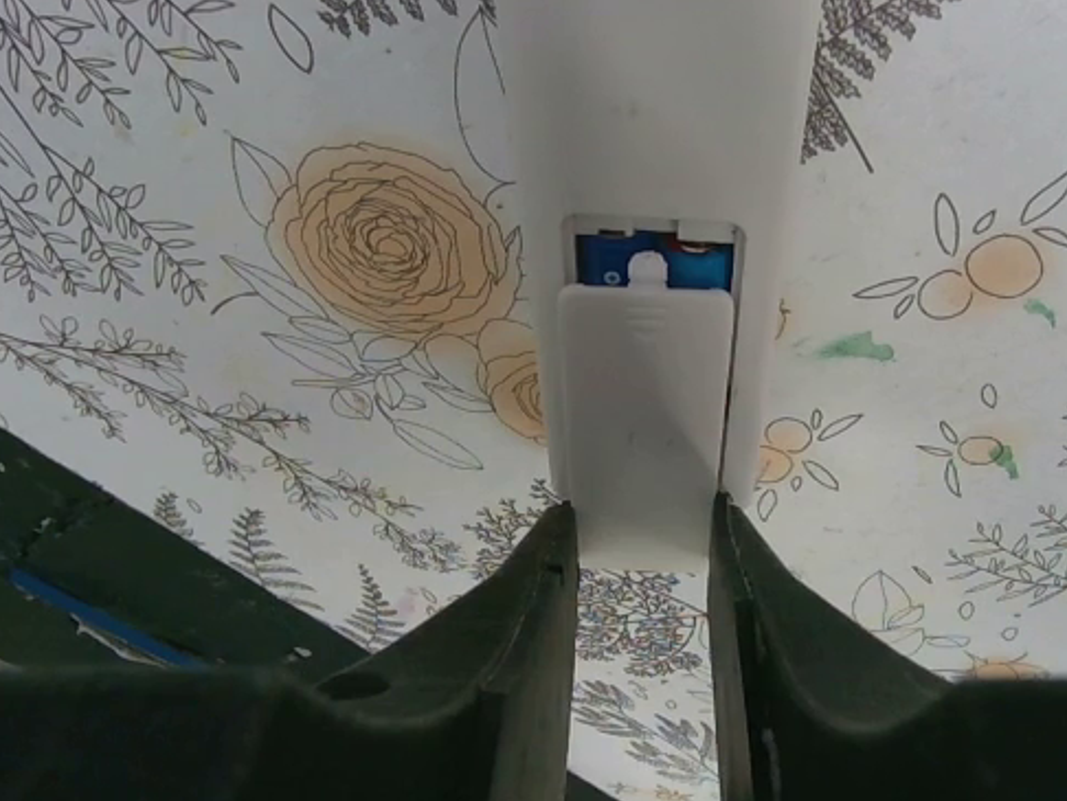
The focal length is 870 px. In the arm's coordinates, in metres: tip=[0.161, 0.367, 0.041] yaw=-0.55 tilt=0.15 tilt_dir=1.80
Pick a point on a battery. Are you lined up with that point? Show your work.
Battery: pixel (611, 260)
Spot straight below the gripper: (647, 517)
Error right in the picture ≈ -0.004 m
Error up in the picture ≈ 0.053 m
Picture right, in the arm's axes = (cos(yaw), sin(yaw)) = (cos(-0.55), sin(-0.55)) = (0.853, -0.523)
Picture up, in the arm's axes = (-sin(yaw), cos(yaw)) = (0.523, 0.853)
Move = error right × picture right + error up × picture up = -0.004 × (0.853, -0.523) + 0.053 × (0.523, 0.853) = (0.024, 0.047) m
New position = tip + move = (0.161, 0.367) + (0.024, 0.047) = (0.185, 0.414) m
Length of the move = √(0.024² + 0.047²) = 0.053 m
Lined up (within 0.02 m)? 0.053 ≥ 0.02, so no
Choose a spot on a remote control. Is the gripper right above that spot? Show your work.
Remote control: pixel (646, 71)
Spot straight below the gripper: (647, 517)
Error right in the picture ≈ 0.001 m
Error up in the picture ≈ 0.079 m
Picture right, in the arm's axes = (cos(yaw), sin(yaw)) = (cos(-0.55), sin(-0.55)) = (0.853, -0.523)
Picture up, in the arm's axes = (-sin(yaw), cos(yaw)) = (0.523, 0.853)
Move = error right × picture right + error up × picture up = 0.001 × (0.853, -0.523) + 0.079 × (0.523, 0.853) = (0.042, 0.067) m
New position = tip + move = (0.161, 0.367) + (0.042, 0.067) = (0.203, 0.434) m
Length of the move = √(0.042² + 0.067²) = 0.079 m
Lined up (within 0.02 m)? 0.079 ≥ 0.02, so no
